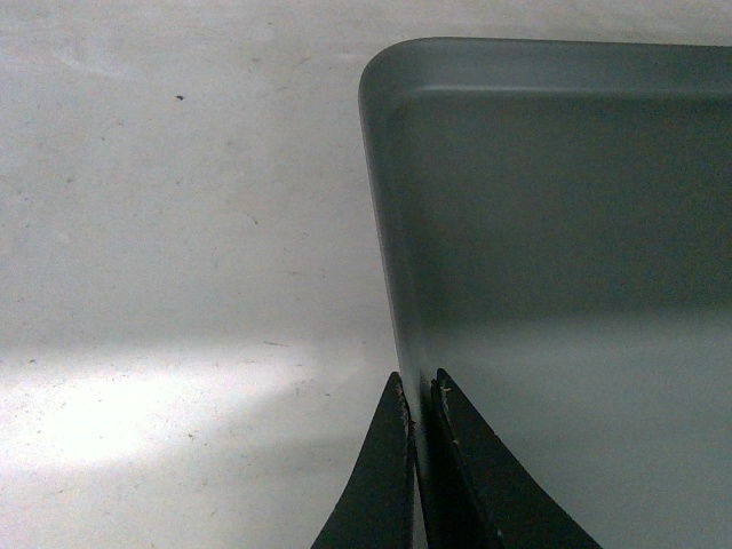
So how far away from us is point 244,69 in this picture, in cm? 17.4 centimeters
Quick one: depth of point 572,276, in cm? 12.8 centimeters
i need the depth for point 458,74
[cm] 16.9 centimeters
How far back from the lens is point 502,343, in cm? 11.5 centimeters
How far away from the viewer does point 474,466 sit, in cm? 7.1 centimeters
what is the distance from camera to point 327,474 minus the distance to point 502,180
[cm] -4.9 centimeters
